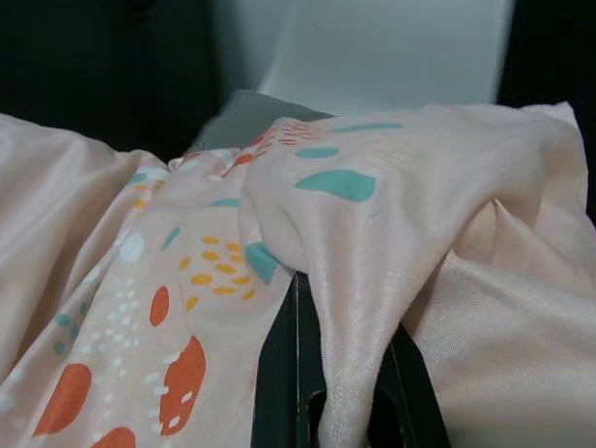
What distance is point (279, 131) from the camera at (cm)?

around 19.2cm

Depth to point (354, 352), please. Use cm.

around 7.2cm

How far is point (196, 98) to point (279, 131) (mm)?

around 795mm

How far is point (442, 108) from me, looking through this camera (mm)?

around 169mm

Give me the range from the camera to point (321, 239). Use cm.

around 8.9cm

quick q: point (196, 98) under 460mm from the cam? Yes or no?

no

